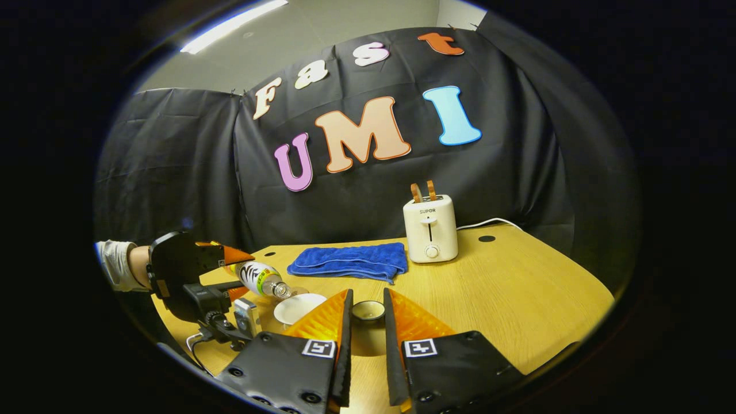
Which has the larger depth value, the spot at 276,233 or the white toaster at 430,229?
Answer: the spot at 276,233
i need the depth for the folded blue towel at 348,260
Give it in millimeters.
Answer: roughly 479 millimeters
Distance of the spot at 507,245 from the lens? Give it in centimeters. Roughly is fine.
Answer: roughly 40 centimeters
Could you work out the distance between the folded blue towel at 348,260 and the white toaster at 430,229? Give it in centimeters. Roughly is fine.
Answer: roughly 23 centimeters
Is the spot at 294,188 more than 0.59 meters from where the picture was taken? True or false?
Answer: true
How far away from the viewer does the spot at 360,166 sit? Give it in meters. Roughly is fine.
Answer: roughly 0.83 meters
